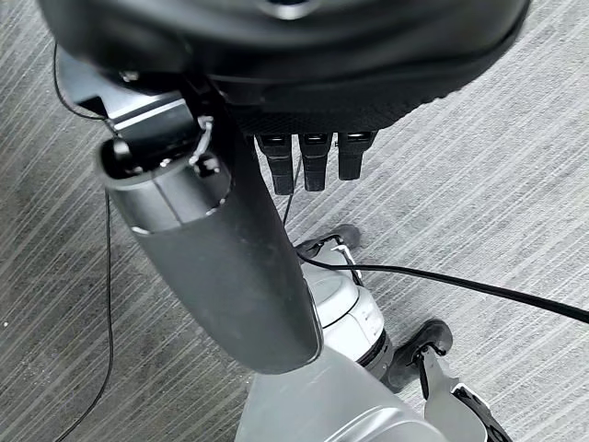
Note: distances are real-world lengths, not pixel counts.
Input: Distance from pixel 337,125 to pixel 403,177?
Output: Close to 56 centimetres.
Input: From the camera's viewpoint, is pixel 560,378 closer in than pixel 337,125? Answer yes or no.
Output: No.
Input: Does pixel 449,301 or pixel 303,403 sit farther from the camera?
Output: I'd go with pixel 449,301.
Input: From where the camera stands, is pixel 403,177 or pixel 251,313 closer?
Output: I'd say pixel 251,313.
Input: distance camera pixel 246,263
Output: 7 centimetres, roughly.
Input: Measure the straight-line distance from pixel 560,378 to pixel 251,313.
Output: Close to 83 centimetres.
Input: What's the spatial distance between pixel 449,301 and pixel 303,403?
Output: Around 54 centimetres, point to point.
